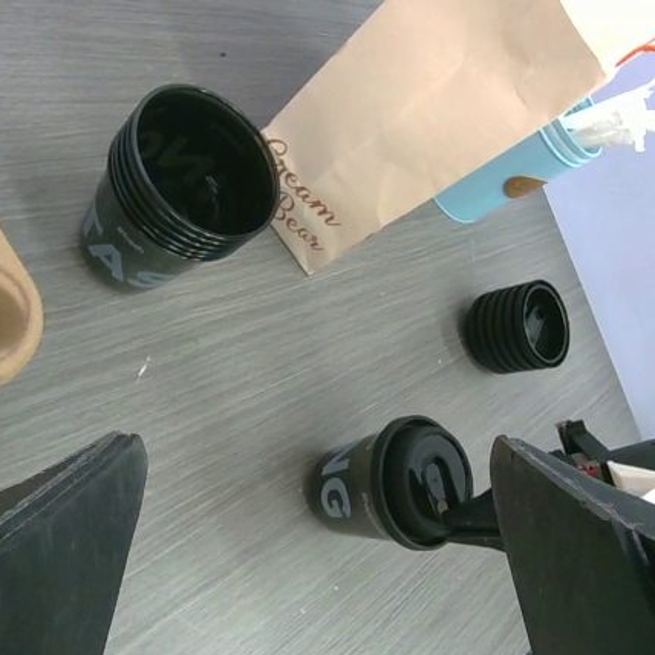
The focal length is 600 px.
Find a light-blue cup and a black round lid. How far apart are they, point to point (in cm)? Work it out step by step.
Light-blue cup: pixel (547, 153), depth ≈ 57.8 cm
Black round lid: pixel (427, 481), depth ≈ 38.8 cm
Difference in the image plane ≈ 31.7 cm
Depth difference = 57.8 − 38.8 = 19.0 cm
Straight-line distance = √(difference in the image plane² + depth difference²) = √(31.7² + 19.0²) = 37.0 cm
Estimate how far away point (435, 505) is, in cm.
38.6
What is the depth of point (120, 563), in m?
0.130
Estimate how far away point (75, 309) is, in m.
0.378
